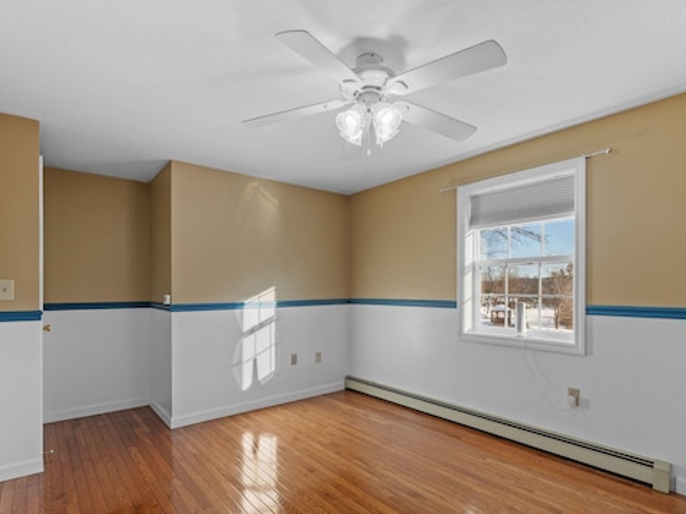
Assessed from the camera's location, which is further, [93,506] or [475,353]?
[475,353]

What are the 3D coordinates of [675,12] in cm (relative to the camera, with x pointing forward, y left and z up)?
(177, -137, 101)

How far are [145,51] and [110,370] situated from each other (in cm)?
313

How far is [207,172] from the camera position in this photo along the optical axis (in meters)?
3.86

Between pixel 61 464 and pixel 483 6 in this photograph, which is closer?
pixel 483 6

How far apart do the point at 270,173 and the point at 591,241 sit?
2.84m

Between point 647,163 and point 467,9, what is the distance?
68.2 inches

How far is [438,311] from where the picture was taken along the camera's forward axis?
154 inches

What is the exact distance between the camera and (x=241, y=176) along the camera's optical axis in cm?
412

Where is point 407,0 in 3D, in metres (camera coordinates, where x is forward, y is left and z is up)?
(1.68, -0.26, 1.01)

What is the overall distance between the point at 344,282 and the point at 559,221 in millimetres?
2502

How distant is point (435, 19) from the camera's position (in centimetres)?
179

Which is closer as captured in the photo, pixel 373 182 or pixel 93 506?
pixel 93 506

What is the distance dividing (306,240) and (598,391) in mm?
3020

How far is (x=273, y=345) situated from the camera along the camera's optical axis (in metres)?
4.24

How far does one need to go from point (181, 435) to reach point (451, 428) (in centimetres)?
227

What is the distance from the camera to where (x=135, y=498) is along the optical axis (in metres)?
2.32

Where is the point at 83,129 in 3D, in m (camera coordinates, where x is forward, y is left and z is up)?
(2.93, 1.84, 0.90)

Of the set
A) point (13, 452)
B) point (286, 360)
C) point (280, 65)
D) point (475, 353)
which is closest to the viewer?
point (280, 65)

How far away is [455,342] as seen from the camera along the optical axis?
12.2ft

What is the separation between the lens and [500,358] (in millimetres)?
3359

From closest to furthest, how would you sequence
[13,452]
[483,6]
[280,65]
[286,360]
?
[483,6]
[280,65]
[13,452]
[286,360]

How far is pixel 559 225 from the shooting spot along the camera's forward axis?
3.14 m
